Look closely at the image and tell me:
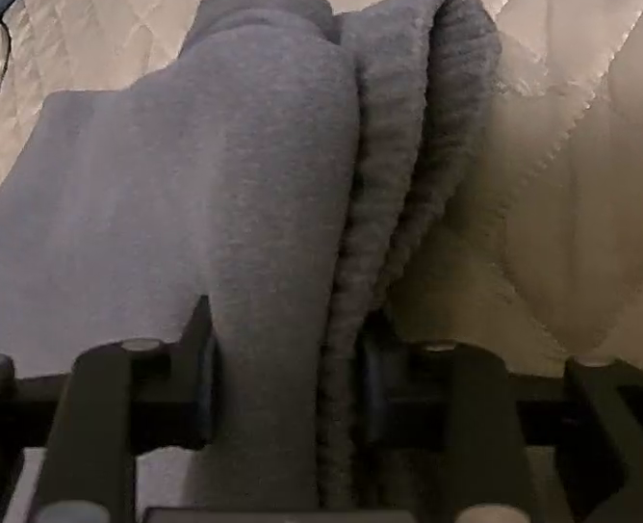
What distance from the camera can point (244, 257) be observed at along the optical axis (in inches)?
4.53

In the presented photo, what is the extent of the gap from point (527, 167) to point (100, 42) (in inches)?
14.73

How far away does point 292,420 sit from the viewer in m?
0.112

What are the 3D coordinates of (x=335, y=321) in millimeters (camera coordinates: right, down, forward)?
(2, 10, 120)

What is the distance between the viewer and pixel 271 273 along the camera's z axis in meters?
0.115

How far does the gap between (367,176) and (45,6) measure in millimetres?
605

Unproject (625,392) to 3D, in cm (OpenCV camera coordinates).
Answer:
(3.9, 1.8, 8.5)

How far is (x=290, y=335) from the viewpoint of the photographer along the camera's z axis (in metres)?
0.114

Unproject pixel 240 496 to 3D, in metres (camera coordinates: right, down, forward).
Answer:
(-0.012, 0.038, 0.110)

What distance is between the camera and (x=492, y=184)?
0.174 metres

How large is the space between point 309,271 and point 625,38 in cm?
9.6

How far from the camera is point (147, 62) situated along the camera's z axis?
35.5 cm

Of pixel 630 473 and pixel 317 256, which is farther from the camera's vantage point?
pixel 317 256

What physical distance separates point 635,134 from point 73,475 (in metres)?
0.130

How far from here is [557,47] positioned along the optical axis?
16.6cm

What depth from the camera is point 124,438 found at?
0.244ft

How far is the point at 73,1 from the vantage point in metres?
0.557

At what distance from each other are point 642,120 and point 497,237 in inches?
1.77
